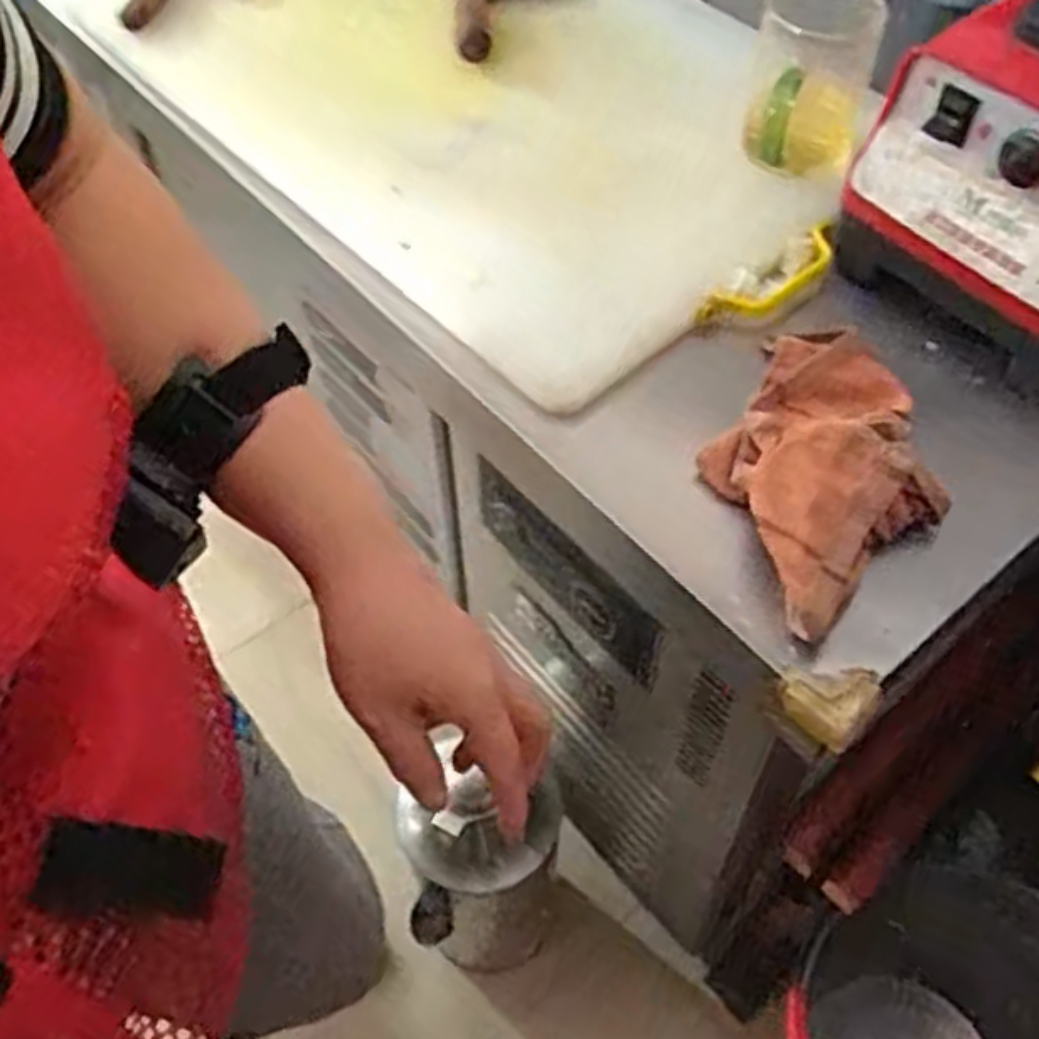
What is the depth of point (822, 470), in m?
0.582
